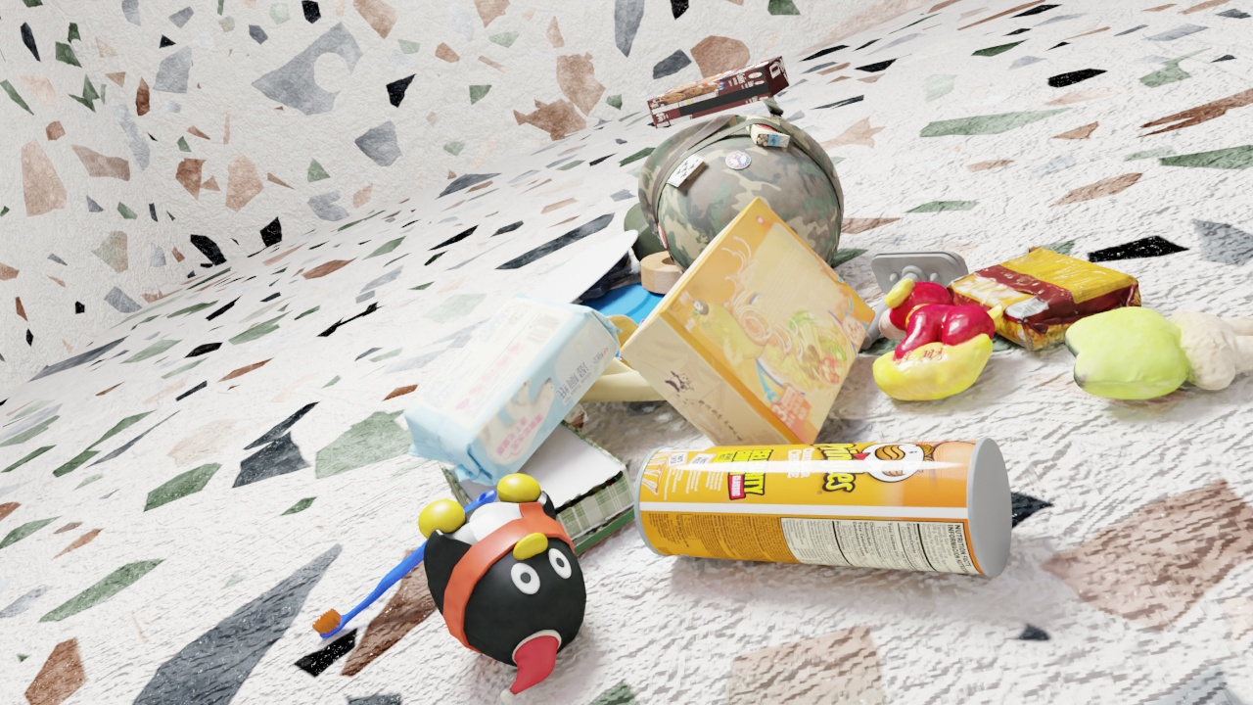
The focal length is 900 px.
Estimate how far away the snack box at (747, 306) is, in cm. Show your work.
Edges: (828, 264), (687, 420)
True span across the view ≈ 16.6 cm
Span in pixels = √((828 − 687)² + (420 − 264)²) = 210 px
Depth = focal length × true span ÷ span in pixels = 900 × 16.6 ÷ 210 = 71.1 cm
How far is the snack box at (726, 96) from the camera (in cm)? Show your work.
Edges: (650, 114), (787, 73)
True span across the view ≈ 15.1 cm
Span in pixels = √((787 − 650)² + (114 − 73)²) = 143 px
Depth = focal length × true span ÷ span in pixels = 900 × 15.1 ÷ 143 = 95.0 cm
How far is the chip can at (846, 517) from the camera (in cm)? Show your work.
Edges: (637, 517), (1010, 508)
True span across the view ≈ 22.9 cm
Span in pixels = √((1010 − 637)² + (517 − 508)²) = 373 px
Depth = focal length × true span ÷ span in pixels = 900 × 22.9 ÷ 373 = 55.3 cm
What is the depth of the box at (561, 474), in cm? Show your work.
Edges: (462, 505), (608, 451)
True span across the view ≈ 12.8 cm
Span in pixels = √((608 − 462)² + (505 − 451)²) = 156 px
Depth = focal length × true span ÷ span in pixels = 900 × 12.8 ÷ 156 = 73.8 cm
